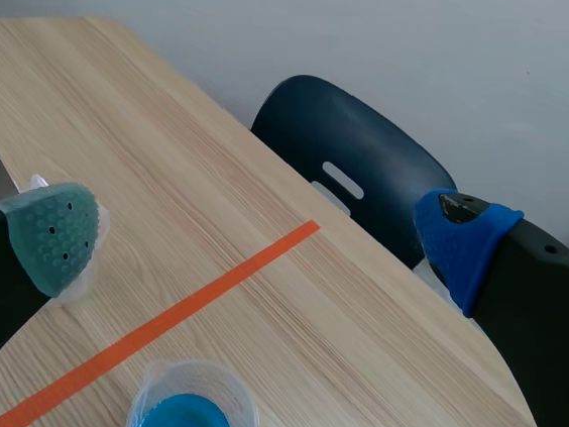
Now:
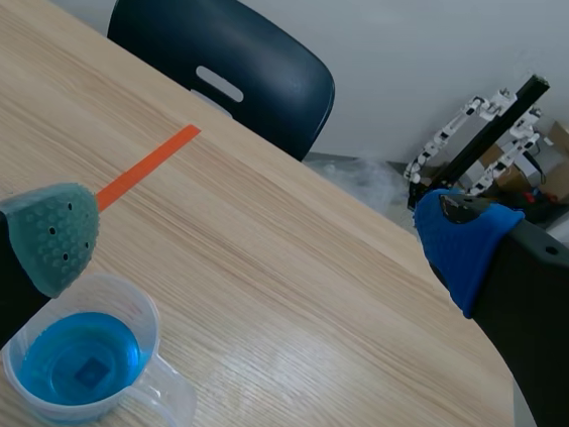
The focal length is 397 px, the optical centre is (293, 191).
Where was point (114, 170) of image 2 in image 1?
[239, 255]
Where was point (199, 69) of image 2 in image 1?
[325, 164]
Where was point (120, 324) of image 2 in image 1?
[220, 413]
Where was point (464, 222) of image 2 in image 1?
on the gripper
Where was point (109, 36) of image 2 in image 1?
[252, 130]
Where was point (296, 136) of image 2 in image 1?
[411, 242]
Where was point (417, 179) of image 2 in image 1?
hidden
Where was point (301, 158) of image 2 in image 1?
[413, 267]
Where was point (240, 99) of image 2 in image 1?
[360, 196]
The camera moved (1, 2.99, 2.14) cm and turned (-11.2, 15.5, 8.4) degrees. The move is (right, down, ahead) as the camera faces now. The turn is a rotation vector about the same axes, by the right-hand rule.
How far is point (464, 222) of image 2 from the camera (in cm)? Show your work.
In image 1: it moves with the camera, so can't triangulate
Depth ≈ 9.5 cm
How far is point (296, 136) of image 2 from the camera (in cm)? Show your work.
In image 1: (411, 242)
Lens distortion: small
Corrected for the turn = (411, 242) rotated by (11.2, -15.5, -8.4) degrees = (300, 154)
Disparity in y = 154 - 136 = 18 px
Pixels from centre = 154 - 191 = -37 px
Depth = (focal length * move down - pixels from centre * move ahead) / disparity = (397 * 2.99 - (-37) * 2.14) / 18 = (1187.03 - (-79.18)) / 18 = 1266.21 / 18 = 70.3 cm
